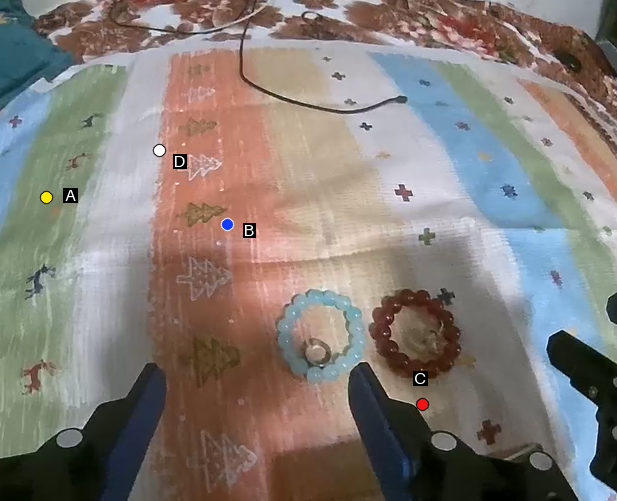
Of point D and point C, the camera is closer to point C.
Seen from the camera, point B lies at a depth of 11.4 inches.
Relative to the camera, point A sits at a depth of 11.4 inches.
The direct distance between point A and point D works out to 5.1 inches.
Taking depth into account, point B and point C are 8.1 inches apart.
